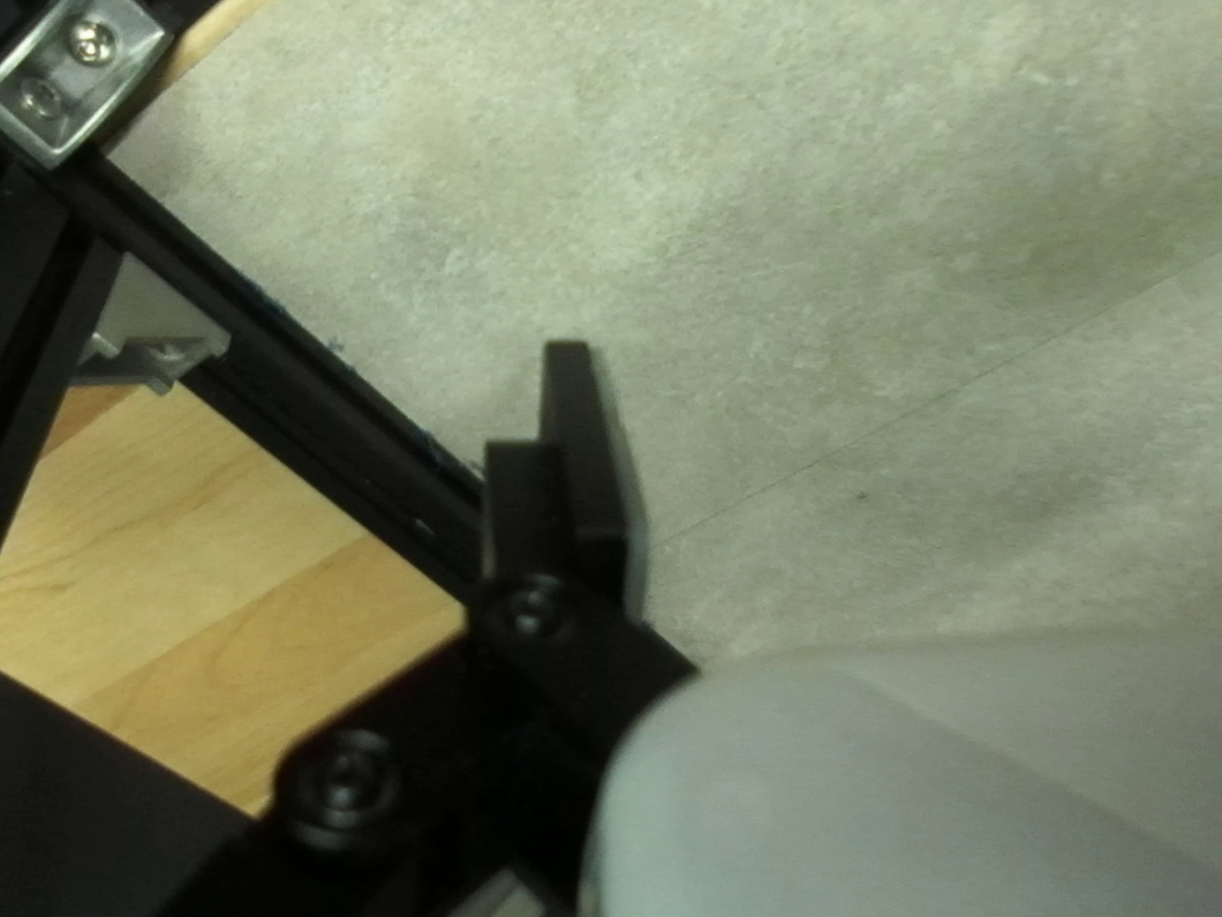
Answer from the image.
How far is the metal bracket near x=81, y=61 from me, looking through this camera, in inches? 9.0 inches
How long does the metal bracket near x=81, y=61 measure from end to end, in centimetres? 3.4 centimetres
